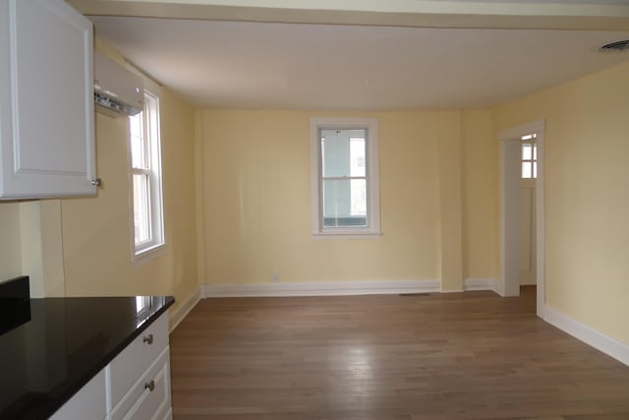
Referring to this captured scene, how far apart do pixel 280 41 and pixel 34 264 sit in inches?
78.3

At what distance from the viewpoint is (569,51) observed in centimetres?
292

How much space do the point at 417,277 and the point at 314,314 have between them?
1.67 m

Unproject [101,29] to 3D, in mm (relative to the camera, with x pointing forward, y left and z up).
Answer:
(2441, 1349, 1146)

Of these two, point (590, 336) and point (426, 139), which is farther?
point (426, 139)

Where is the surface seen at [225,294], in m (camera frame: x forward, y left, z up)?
(5.14, 1.19, -1.13)

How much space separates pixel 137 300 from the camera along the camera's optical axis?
1.90 meters

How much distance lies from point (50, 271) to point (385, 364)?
2.44 metres

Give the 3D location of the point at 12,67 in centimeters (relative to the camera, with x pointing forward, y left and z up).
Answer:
(130, 102, 48)

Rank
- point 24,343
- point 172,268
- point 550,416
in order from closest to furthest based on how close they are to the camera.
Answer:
point 24,343 → point 550,416 → point 172,268

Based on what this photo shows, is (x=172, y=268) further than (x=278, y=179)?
No

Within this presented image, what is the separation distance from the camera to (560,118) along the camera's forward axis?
3846mm

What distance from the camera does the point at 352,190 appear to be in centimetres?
529

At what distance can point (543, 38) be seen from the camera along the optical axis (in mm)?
2676

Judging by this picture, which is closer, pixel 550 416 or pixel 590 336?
pixel 550 416

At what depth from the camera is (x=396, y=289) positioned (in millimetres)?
5254

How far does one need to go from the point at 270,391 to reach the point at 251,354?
2.17 ft

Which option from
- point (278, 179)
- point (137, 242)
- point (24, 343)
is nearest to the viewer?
point (24, 343)

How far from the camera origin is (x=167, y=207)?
390 cm

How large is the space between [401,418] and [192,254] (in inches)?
128

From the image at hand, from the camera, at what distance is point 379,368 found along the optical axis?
307cm

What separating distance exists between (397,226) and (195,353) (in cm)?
304

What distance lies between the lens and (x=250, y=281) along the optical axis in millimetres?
5168
